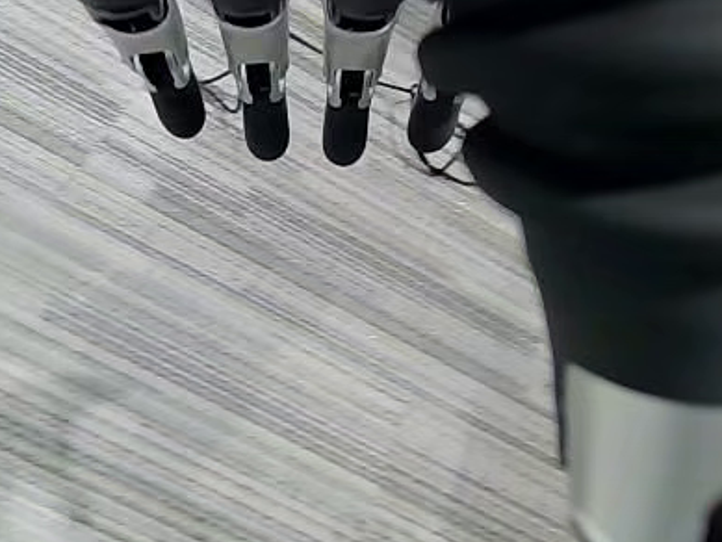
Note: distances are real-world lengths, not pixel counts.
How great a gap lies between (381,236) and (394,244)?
0.065ft

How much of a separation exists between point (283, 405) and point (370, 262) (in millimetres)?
211

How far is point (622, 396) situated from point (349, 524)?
0.60 metres

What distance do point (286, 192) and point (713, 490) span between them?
66.4 cm

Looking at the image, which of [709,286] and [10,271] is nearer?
[709,286]

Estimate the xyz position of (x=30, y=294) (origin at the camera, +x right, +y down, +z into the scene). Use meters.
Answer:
(-0.321, 0.022, 0.546)

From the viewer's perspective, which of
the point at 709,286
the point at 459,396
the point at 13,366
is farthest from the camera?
the point at 459,396

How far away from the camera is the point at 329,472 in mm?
625

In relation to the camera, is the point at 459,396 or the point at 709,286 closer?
the point at 709,286

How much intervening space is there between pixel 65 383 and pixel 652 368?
573 mm

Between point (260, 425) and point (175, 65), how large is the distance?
1.664 ft

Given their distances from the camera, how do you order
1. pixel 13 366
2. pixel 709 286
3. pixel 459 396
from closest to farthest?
pixel 709 286, pixel 13 366, pixel 459 396

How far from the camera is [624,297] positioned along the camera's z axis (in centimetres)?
6.0

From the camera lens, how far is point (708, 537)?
81 mm

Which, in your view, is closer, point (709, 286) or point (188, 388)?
point (709, 286)

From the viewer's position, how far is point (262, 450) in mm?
600

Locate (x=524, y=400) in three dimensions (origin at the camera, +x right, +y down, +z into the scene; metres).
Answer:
(0.206, 0.163, 0.773)

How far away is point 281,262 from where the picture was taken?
2.223 ft

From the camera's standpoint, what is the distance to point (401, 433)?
67.7 centimetres

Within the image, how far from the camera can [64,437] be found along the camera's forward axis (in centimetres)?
52.3

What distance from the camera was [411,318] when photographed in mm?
734

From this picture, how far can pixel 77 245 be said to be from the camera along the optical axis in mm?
578

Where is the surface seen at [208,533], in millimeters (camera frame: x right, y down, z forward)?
(-144, 246, 556)
